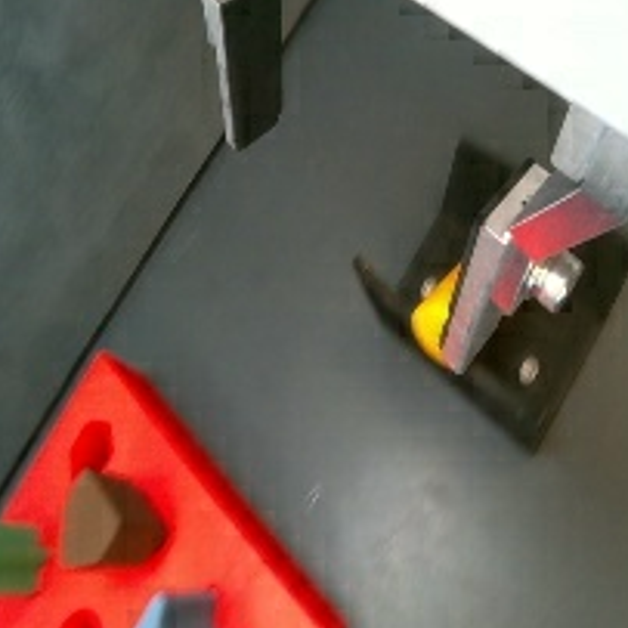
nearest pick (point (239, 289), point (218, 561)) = Point (218, 561).
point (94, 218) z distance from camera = 17 in.
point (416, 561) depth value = 12 in.
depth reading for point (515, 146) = 14 in.
